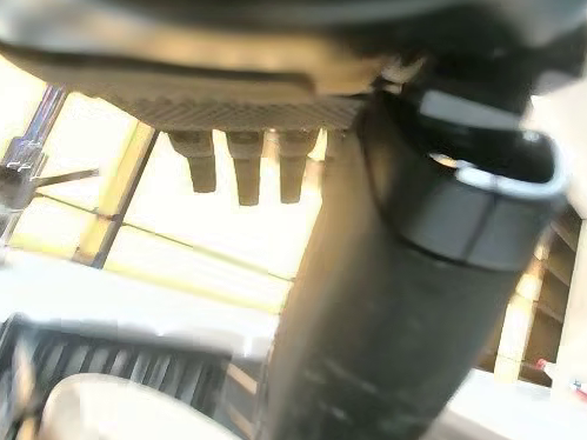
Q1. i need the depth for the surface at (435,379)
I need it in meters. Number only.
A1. 0.071

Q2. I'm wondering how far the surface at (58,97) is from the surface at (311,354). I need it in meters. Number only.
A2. 0.490

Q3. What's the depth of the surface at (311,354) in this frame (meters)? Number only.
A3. 0.076

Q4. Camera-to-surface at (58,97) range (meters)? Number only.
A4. 0.428

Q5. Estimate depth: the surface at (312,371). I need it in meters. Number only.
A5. 0.077

